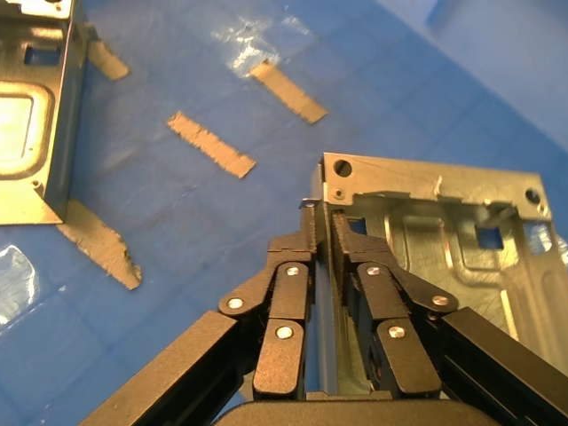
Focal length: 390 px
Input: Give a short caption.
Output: Robot gripper at a metal casing's edge
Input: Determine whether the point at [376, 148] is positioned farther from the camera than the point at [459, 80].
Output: no
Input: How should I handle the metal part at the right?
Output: Grip gently, avoiding sharp edges
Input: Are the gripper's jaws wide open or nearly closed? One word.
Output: Closed
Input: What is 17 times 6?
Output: It's 102
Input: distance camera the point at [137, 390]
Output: roughly 0.074 metres
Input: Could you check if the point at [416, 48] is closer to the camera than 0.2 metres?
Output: no
